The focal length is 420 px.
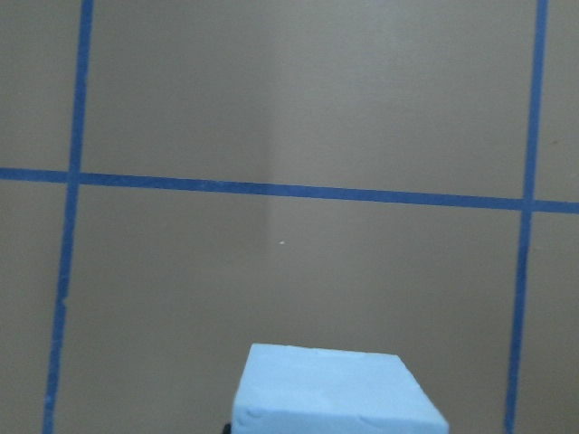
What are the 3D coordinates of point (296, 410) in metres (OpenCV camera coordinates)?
(0.002, 0.054, 0.116)

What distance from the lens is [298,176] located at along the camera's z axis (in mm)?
361

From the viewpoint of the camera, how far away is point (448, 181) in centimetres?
36.6

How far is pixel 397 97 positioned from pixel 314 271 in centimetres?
16.9

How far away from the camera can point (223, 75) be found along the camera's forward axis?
359 millimetres

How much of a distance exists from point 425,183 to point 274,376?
0.273 metres

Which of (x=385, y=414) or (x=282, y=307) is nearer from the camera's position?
(x=385, y=414)

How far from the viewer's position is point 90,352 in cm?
35.0

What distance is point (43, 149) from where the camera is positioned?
0.351m

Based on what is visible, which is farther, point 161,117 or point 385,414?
point 161,117

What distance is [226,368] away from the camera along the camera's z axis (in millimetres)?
355

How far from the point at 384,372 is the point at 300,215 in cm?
22.3

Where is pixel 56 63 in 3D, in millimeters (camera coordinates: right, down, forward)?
(-197, -129, 352)

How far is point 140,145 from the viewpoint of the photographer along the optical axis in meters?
0.355

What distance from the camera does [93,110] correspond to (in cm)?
35.3

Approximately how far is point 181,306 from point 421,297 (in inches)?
8.13

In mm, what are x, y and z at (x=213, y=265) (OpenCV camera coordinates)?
(-65, 43, 356)

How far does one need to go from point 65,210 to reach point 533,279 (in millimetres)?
408

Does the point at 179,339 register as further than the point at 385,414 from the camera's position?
Yes

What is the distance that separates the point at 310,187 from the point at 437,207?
0.369 ft

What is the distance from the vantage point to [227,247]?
35.7 cm
